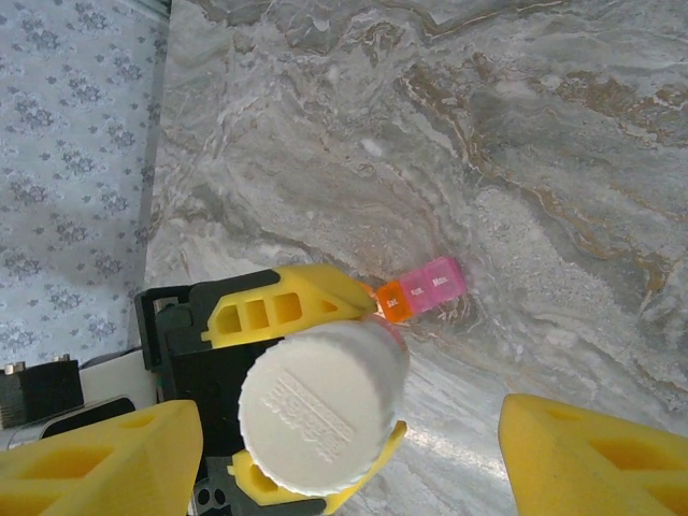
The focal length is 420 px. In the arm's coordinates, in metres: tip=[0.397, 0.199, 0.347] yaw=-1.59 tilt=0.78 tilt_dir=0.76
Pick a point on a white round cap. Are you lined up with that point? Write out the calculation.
White round cap: pixel (318, 400)
Spot straight below the gripper: (385, 401)
Gap right in the image ≈ -0.017 m
Gap up in the image ≈ 0.000 m
Image right, in the arm's axes = (cos(yaw), sin(yaw)) = (cos(-1.59), sin(-1.59)) = (-0.019, -1.000)
Image up, in the arm's axes = (-sin(yaw), cos(yaw)) = (1.000, -0.019)
Move = gap right × image right + gap up × image up = -0.017 × (-0.019, -1.000) + 0.000 × (1.000, -0.019) = (0.000, 0.017) m
Target = tip + move = (0.397, 0.199) + (0.000, 0.017) = (0.397, 0.216) m
Length of the move = √(0.000² + 0.017²) = 0.017 m
Lined up (within 0.02 m)? 0.017 < 0.02, so yes
